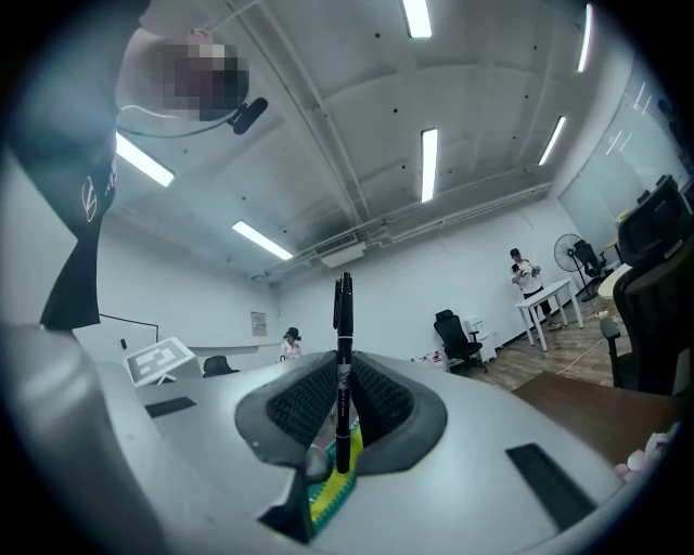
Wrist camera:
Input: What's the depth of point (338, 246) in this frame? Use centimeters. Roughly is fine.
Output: Looking through the camera, point (338, 246) is about 321 centimeters away.
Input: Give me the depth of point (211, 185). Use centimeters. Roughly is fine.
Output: Along the camera's viewing axis, point (211, 185) is 182 centimeters out.
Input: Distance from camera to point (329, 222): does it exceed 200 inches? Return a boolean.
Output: False
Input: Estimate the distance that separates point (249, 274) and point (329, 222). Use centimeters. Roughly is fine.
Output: From point (249, 274) to point (329, 222) it is 235 centimeters.
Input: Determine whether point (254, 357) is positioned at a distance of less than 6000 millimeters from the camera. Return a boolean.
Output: True
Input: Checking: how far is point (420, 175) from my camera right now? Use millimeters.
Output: The z-distance from the camera to point (420, 175) is 2929 millimeters.
